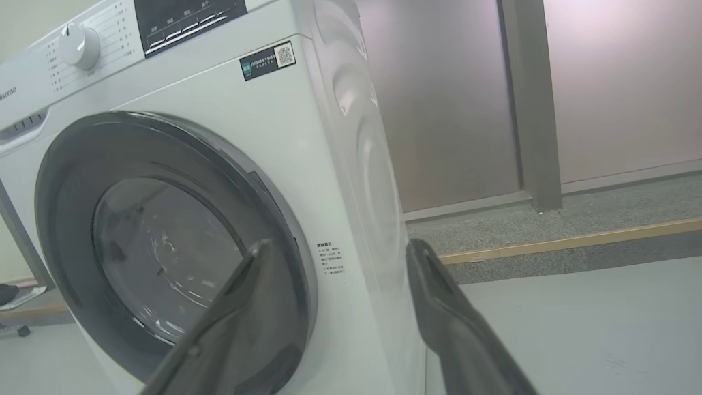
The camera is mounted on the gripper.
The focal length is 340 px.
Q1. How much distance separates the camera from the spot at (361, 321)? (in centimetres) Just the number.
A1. 46.6

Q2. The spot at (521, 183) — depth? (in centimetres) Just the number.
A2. 135.0

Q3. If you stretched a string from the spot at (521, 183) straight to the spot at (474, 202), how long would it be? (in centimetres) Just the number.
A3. 20.0

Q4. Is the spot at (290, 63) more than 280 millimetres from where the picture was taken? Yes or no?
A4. Yes

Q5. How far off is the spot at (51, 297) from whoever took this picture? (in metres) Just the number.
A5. 1.727

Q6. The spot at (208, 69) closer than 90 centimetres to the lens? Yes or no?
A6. Yes

